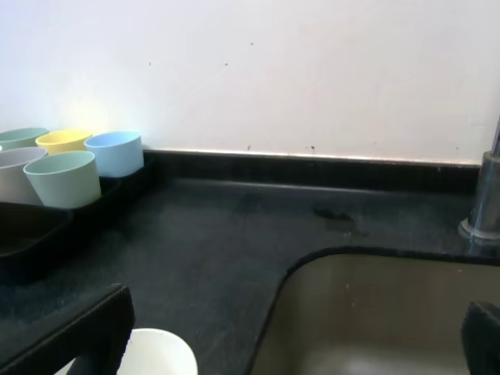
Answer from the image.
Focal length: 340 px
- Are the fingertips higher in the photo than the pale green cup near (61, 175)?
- No.
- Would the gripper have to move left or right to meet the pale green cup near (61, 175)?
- Left.
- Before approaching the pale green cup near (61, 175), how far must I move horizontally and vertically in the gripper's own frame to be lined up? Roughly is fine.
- 28 centimetres to the left, 10 centimetres down.
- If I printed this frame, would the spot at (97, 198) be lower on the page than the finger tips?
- No.
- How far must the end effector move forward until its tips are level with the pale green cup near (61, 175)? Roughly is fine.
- 28 centimetres.
